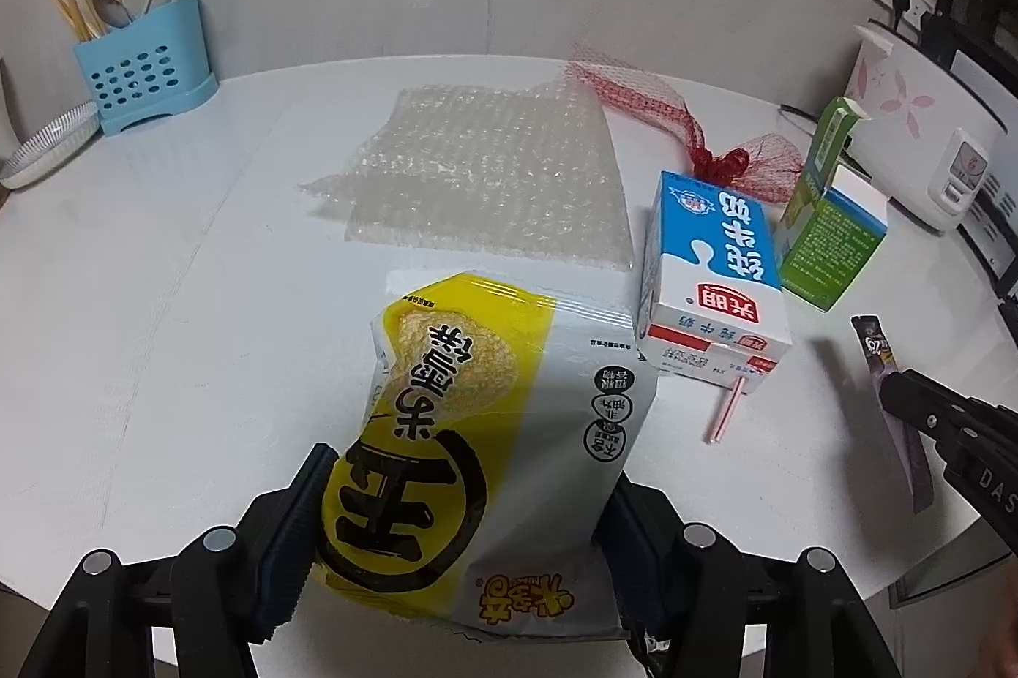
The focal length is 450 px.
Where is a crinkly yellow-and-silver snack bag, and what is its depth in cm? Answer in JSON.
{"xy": [507, 404], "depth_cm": 9.8}
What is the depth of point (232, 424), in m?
0.174
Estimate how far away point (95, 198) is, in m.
0.295
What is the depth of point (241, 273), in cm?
22.9
